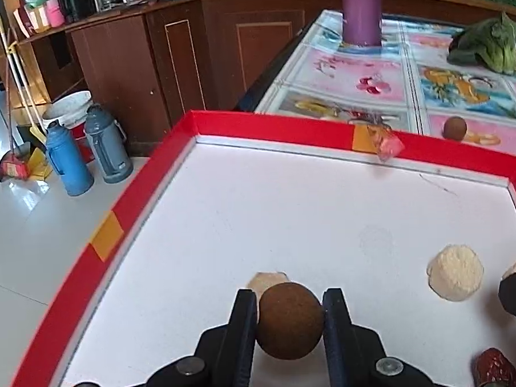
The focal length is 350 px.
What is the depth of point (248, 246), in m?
0.195
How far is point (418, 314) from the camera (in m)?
0.162
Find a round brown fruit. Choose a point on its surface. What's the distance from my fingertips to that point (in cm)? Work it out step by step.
Where the fingertips would meet: pixel (286, 304), depth ≈ 13.1 cm
Round brown fruit: pixel (289, 331), depth ≈ 10.5 cm
Ahead = object depth − fingertip depth = 10.5 − 13.1 = -2.6 cm
Right of the fingertips ≈ 0.1 cm
Down from the fingertips ≈ 0.2 cm
Straight-line distance = √(ahead² + right² + down²) = √((-2.6)² + 0.1² + 0.2²) = 2.6 cm
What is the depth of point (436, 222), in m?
0.210
